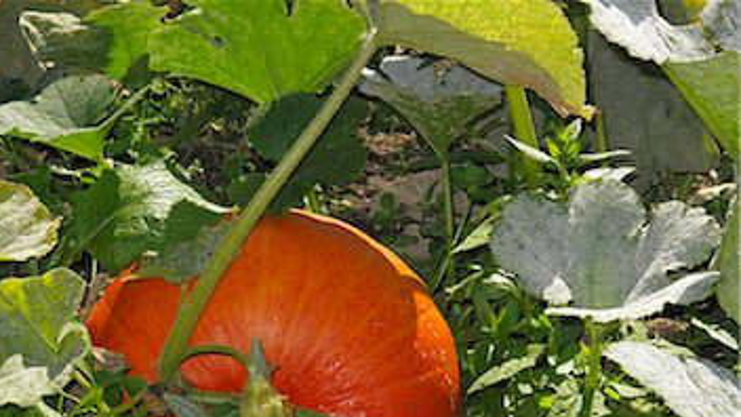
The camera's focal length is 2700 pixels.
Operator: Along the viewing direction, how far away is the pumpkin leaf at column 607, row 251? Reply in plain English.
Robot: 188 cm, roughly.
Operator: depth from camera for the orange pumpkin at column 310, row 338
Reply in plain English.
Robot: Around 201 cm.
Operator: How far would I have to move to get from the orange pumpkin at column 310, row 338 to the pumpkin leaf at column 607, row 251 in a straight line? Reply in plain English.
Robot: 25 cm or so.
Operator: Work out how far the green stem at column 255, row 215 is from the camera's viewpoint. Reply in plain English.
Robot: Depth: 194 cm.
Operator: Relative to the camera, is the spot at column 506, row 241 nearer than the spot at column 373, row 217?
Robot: yep
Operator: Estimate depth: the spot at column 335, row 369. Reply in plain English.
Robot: I'd say 201 cm.
